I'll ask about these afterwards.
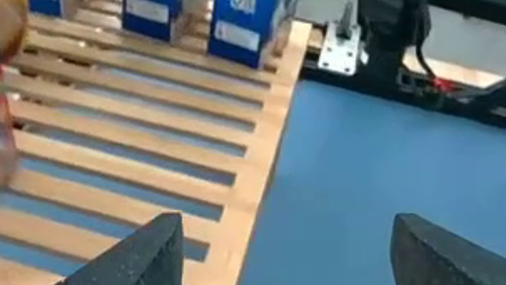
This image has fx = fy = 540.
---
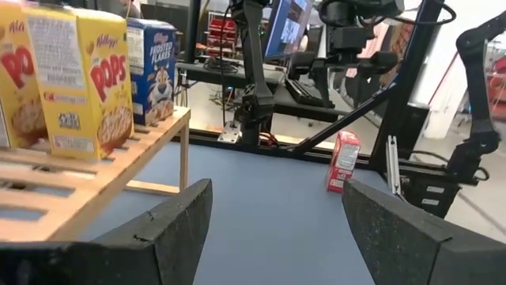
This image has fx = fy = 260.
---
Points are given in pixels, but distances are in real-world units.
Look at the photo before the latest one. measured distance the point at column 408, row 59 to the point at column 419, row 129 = 152 mm
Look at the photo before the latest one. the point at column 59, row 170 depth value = 262 mm
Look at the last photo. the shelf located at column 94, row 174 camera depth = 215 mm
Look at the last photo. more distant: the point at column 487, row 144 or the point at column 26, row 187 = The point at column 487, row 144
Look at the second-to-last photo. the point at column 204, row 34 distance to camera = 410 mm
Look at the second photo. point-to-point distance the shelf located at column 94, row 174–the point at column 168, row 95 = 173 mm
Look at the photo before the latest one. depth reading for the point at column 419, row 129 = 696 mm
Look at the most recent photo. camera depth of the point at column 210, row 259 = 359 mm
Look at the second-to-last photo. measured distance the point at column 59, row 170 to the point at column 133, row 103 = 78 mm
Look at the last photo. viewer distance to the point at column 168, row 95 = 359 mm
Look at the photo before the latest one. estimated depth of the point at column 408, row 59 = 804 mm
